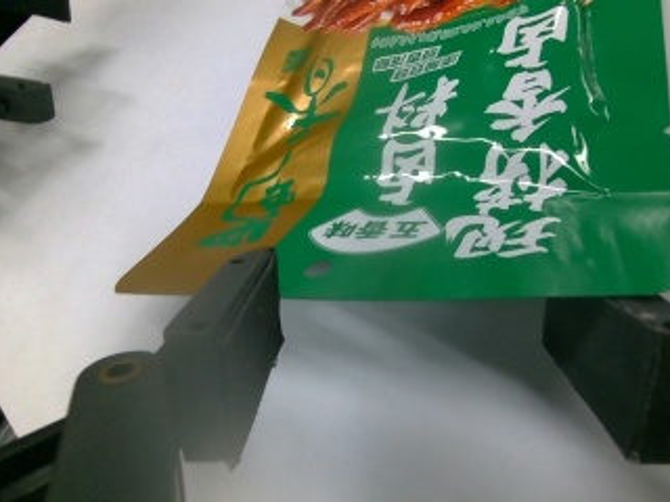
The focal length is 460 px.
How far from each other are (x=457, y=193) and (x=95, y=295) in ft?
0.539

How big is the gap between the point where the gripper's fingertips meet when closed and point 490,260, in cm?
2.3

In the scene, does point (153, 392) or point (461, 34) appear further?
point (461, 34)

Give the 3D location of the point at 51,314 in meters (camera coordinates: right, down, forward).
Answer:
(-0.128, 0.029, 0.218)

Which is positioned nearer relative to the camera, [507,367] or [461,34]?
[507,367]

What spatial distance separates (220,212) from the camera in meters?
0.179

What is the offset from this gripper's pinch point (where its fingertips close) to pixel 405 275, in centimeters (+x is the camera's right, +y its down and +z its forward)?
(0.1, 0.0, 1.3)

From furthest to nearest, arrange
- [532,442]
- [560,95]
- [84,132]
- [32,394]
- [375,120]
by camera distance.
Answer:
[84,132]
[32,394]
[375,120]
[560,95]
[532,442]

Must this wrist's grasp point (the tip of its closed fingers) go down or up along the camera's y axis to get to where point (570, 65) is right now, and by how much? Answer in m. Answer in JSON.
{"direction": "up", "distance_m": 0.065}

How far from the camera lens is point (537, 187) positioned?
0.125 meters

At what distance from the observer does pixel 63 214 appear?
0.250 metres

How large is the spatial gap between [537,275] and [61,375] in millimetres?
193

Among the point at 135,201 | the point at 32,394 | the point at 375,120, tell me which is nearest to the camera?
the point at 375,120

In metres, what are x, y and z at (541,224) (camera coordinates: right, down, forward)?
(0.054, -0.007, 0.115)

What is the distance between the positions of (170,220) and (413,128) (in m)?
0.116

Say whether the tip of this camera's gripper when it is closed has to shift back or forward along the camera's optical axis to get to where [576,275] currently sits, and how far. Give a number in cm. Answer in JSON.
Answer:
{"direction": "back", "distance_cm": 3.0}

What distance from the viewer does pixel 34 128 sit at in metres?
0.309

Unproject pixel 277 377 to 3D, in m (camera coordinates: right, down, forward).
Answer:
(-0.018, 0.041, 0.149)

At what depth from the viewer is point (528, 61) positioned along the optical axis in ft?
0.479

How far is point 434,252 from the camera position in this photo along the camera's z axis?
0.125 m

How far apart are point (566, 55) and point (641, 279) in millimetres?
96

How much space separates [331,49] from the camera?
19.7 centimetres

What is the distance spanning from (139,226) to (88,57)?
0.177 metres

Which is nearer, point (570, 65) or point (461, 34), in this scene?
point (570, 65)

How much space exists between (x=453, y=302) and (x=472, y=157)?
0.046 meters

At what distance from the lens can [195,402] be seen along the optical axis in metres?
0.073

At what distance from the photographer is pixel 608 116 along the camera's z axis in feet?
0.416
